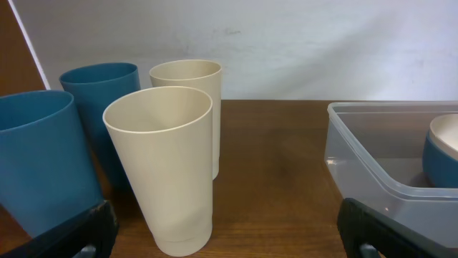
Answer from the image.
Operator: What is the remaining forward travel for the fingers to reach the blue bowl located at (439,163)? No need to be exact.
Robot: Something like 18 centimeters.
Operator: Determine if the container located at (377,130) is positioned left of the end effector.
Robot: Nope
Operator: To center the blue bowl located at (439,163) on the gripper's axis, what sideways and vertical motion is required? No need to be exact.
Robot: To center the blue bowl located at (439,163) on the tool axis, the gripper moves 27 centimeters right and 10 centimeters down.
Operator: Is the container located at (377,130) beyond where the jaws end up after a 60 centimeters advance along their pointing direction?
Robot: Nope
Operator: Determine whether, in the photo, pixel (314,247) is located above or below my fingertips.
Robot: In the photo, pixel (314,247) is below the fingertips.
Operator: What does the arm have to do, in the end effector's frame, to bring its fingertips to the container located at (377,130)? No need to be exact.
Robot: Move the gripper 24 centimeters right, 9 centimeters down and 26 centimeters forward.
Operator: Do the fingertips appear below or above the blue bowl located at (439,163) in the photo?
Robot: In the photo, the fingertips are below the blue bowl located at (439,163).
